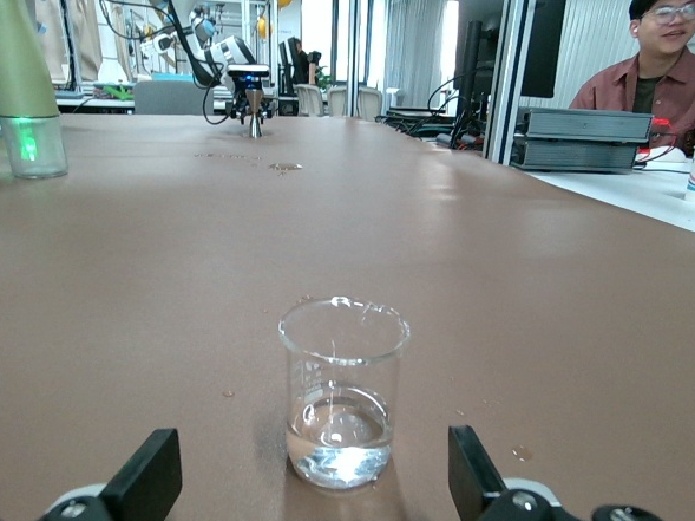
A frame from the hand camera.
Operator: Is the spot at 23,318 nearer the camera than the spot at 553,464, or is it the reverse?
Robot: the spot at 553,464
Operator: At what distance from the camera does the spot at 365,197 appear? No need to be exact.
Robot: roughly 0.62 m
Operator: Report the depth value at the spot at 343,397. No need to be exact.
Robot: roughly 0.17 m
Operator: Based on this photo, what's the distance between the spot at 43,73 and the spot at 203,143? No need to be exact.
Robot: roughly 0.43 m
